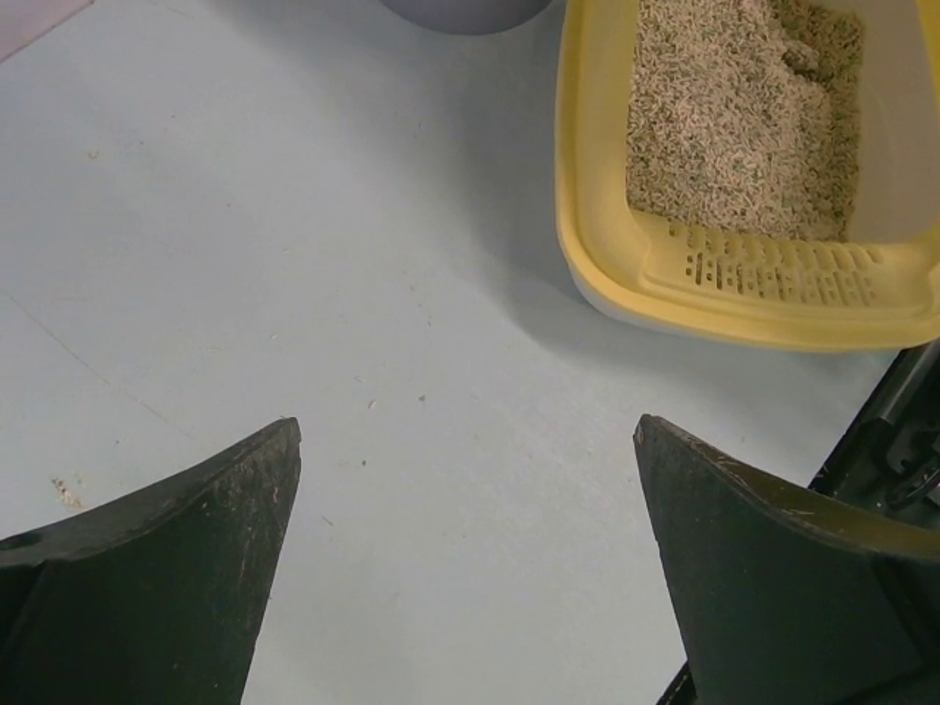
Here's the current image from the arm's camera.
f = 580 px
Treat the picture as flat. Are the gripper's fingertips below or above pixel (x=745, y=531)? above
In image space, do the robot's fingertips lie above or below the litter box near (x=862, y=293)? below
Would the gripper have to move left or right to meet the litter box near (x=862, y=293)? right
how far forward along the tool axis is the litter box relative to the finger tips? 17.2 cm
